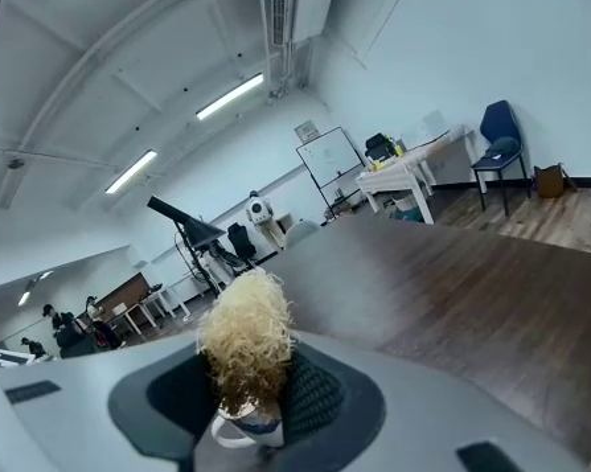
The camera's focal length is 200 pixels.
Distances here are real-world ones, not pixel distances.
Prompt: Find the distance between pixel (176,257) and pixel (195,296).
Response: 3.7 ft

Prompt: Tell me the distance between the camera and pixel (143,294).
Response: 12.8 ft

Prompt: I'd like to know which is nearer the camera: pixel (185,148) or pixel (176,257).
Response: pixel (185,148)

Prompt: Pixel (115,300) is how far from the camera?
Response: 12.6 ft

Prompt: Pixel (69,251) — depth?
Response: 7.2 ft

